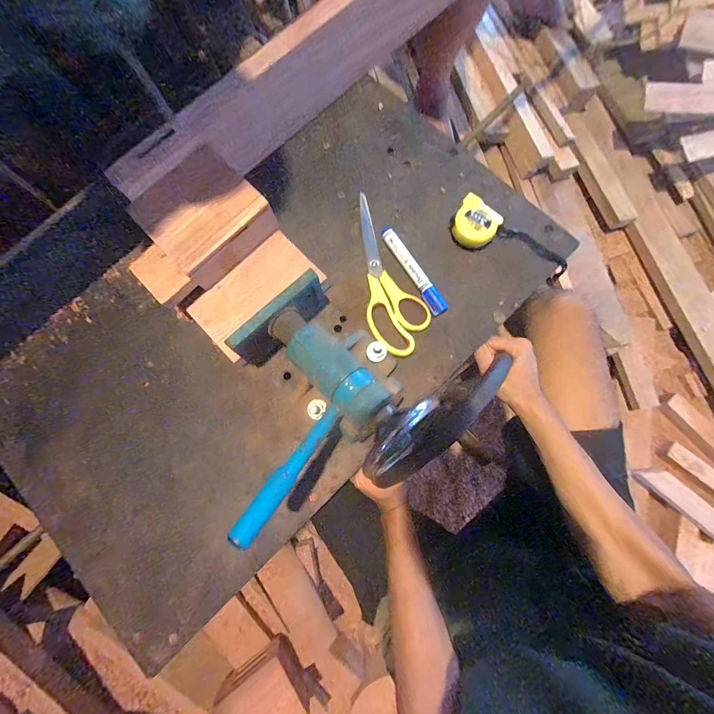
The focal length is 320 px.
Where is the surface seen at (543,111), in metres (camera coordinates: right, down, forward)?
(0.592, -0.780, 1.010)

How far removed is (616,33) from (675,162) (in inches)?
17.29

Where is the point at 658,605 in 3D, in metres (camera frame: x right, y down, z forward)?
(0.303, 0.249, 0.319)

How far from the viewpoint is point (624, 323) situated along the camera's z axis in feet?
3.355

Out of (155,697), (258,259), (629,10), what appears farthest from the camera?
(629,10)

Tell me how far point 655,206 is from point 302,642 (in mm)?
1662

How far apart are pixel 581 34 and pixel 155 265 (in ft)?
4.851

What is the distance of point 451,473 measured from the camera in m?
0.527

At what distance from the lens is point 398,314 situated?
1.348ft

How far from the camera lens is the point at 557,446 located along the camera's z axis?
403 millimetres

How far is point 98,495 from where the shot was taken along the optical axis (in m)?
0.388

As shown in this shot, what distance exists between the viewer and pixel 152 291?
37.1cm

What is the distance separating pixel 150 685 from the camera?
0.744m

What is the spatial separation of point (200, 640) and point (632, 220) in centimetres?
168.1

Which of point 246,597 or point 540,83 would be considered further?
point 540,83

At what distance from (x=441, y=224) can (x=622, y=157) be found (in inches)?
43.03

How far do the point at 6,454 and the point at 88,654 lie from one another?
652 mm

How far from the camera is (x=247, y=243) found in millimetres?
412

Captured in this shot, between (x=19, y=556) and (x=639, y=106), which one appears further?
(x=639, y=106)

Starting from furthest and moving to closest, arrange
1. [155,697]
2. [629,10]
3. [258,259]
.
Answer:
1. [629,10]
2. [155,697]
3. [258,259]

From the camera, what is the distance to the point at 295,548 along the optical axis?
882mm

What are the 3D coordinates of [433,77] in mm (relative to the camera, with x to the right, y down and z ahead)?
(243, -889, 1010)
